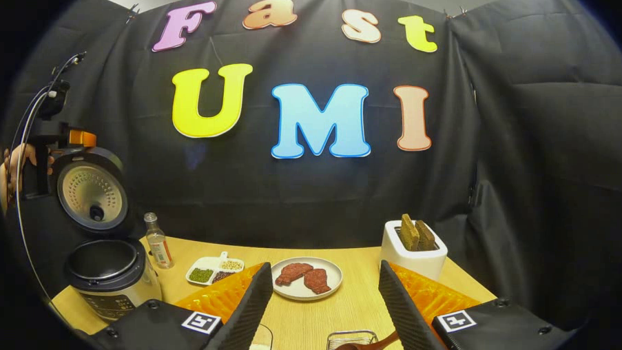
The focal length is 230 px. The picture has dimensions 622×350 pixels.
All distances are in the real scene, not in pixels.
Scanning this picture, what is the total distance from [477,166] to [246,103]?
1.02m

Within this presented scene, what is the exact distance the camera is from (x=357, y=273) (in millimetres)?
563

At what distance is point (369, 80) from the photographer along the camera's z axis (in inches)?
31.12

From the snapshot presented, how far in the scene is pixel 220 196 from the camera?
2.573 ft

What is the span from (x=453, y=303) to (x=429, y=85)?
1.01 metres

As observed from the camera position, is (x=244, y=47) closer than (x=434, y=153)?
Yes

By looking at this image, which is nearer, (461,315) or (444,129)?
(461,315)

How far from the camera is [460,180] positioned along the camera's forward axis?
0.82m

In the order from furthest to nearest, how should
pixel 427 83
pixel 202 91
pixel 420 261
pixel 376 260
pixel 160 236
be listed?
pixel 427 83
pixel 202 91
pixel 376 260
pixel 160 236
pixel 420 261

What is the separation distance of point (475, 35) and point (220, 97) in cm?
122.1

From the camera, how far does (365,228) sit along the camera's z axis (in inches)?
33.85

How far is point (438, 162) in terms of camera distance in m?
0.84

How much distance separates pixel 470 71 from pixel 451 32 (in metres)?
0.33

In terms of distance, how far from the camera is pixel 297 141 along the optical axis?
31.24 inches

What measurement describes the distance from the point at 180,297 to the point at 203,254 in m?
0.25

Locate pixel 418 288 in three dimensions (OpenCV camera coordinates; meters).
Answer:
(0.058, 0.072, 0.096)

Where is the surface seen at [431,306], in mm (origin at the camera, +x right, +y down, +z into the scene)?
(56, 73, 76)

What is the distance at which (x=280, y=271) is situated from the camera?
1.864 ft

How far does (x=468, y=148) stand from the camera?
0.79 m

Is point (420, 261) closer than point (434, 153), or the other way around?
point (420, 261)

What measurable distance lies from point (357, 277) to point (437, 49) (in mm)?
1178

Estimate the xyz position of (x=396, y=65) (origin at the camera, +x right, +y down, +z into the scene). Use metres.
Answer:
(0.361, -0.539, 0.792)

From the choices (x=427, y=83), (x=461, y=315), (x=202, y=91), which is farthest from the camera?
(x=427, y=83)
